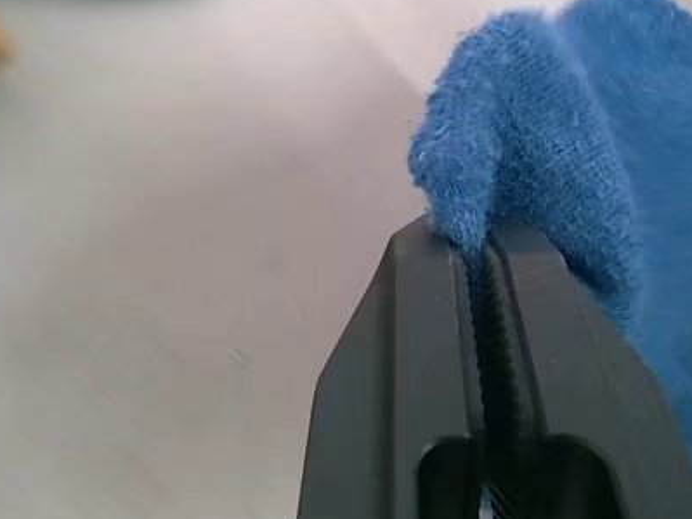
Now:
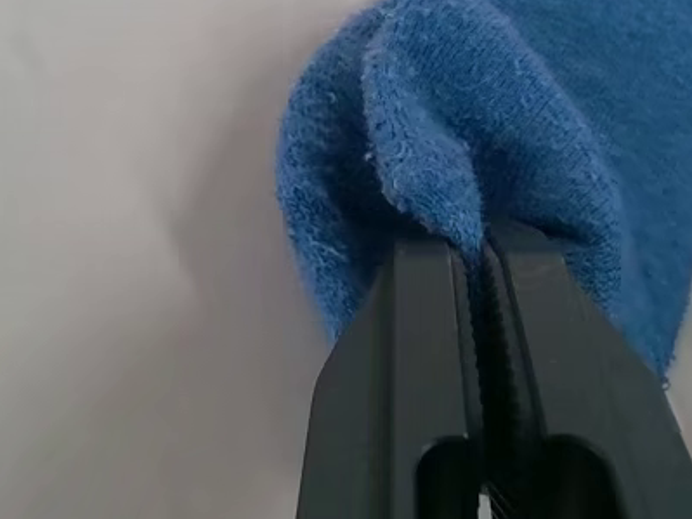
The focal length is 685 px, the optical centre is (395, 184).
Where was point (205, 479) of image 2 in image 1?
out of view
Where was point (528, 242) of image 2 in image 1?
on the gripper
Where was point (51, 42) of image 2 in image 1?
hidden
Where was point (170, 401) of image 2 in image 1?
out of view
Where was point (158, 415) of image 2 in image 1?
out of view
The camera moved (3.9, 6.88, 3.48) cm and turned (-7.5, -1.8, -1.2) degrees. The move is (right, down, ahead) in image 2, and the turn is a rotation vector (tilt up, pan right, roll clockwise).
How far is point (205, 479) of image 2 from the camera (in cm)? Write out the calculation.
Same point in image 1: out of view, so can't triangulate
Estimated depth ≈ 9.1 cm
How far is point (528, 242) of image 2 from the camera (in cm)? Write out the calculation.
Same point in image 1: it moves with the camera, so can't triangulate
Estimated depth ≈ 8.5 cm
